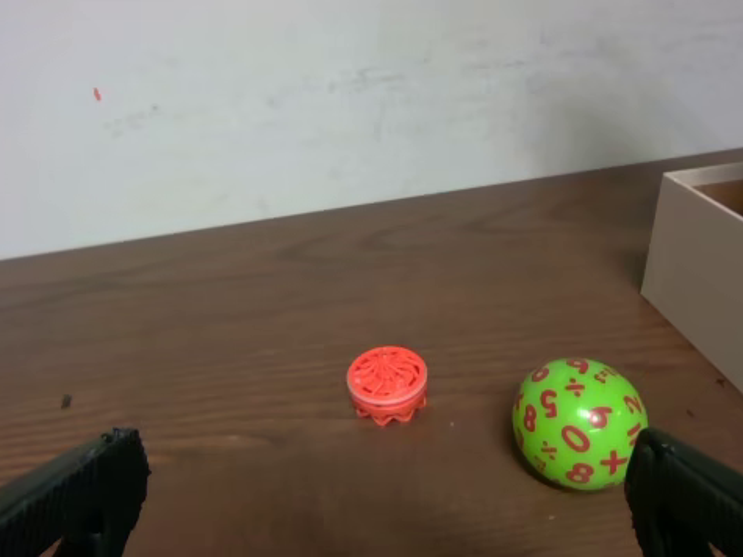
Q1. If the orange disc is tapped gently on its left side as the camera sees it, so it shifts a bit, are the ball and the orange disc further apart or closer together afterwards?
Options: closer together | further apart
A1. closer together

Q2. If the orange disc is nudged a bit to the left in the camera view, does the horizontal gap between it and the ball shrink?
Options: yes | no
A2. no

